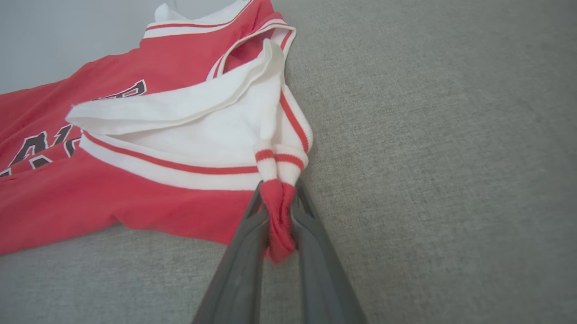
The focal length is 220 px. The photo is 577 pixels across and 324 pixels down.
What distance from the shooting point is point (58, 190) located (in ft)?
0.442

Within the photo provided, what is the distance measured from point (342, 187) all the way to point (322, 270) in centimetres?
5.5

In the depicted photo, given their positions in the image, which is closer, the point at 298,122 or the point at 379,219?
the point at 379,219

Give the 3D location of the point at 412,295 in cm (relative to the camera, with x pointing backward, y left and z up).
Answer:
(-8.4, -4.8, -4.5)

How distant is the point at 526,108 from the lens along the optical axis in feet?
0.349

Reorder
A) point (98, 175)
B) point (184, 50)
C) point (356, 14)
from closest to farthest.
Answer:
point (98, 175) < point (356, 14) < point (184, 50)

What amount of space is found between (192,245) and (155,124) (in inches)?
3.17

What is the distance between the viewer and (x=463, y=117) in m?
0.112

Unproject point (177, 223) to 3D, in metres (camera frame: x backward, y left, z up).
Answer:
(-0.117, 0.059, -0.024)

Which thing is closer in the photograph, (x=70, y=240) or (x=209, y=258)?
(x=209, y=258)

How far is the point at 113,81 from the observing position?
0.209 metres

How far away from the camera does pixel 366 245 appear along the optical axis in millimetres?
95

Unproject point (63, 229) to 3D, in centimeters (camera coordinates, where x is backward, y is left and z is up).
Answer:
(-13.1, 14.0, -3.2)

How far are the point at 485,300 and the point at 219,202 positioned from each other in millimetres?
117

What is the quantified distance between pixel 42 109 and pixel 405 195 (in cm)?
32.9

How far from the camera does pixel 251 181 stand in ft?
0.370

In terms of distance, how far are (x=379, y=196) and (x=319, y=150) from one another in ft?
0.131

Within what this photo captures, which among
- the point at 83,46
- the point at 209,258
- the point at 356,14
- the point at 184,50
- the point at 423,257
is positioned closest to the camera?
the point at 423,257

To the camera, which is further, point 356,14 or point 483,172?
point 356,14

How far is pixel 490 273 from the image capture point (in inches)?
3.17

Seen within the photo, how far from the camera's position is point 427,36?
0.481 feet

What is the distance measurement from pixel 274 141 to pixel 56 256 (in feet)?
0.520

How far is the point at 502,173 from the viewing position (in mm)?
95
